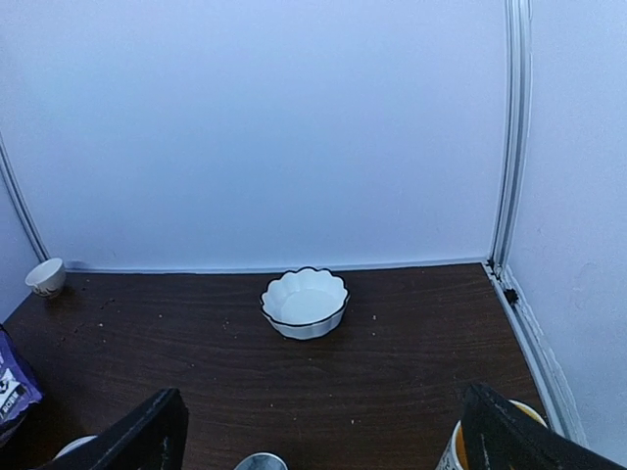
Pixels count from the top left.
> What is the depth value of pixel (470, 112) (mm)? Tell me briefly.
The camera is separated from pixel (470, 112) by 497 millimeters.
> Let me know the depth of pixel (172, 399). (in mm) Tell me briefly.
The z-distance from the camera to pixel (172, 399) is 90 millimeters.
> With pixel (130, 385) as zero, what's the depth of pixel (243, 133) (mm)? Tell me briefly.
Seen from the camera, pixel (243, 133) lies further off than pixel (130, 385) by about 135 millimeters.
